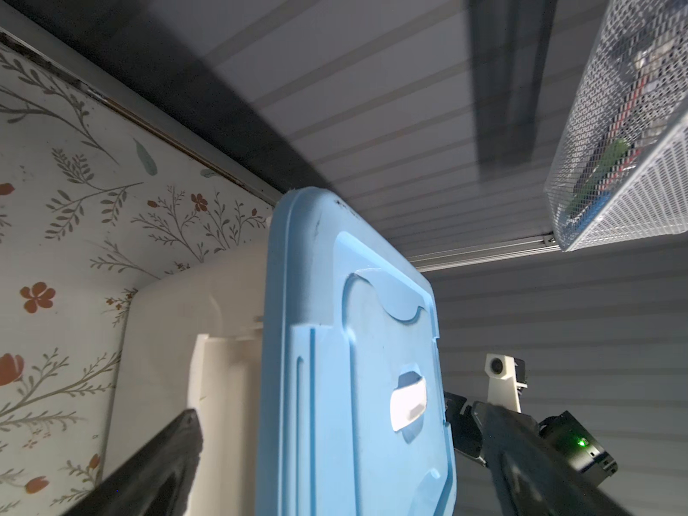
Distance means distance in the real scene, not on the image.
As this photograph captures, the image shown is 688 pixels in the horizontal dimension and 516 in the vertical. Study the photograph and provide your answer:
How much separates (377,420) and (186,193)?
25.4cm

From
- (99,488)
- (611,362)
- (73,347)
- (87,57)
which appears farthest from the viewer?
(611,362)

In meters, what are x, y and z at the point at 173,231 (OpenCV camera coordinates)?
(-0.156, -0.023, 0.266)

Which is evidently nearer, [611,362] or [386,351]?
[386,351]

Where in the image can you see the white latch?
(219, 357)

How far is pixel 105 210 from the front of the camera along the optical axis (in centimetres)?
21.9

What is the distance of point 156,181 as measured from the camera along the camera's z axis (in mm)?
258

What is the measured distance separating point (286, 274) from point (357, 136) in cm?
27.0

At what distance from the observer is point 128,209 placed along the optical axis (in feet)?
0.77

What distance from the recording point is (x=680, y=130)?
0.15 metres

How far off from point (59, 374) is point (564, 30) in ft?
1.45

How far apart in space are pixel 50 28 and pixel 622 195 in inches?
17.80

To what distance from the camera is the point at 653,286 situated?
622 millimetres

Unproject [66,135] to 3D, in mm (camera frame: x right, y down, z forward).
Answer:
(-196, -81, 204)

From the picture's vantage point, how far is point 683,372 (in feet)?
1.89

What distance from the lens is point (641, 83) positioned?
17.1 cm

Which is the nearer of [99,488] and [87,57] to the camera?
[99,488]

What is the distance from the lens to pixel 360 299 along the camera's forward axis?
17.8cm
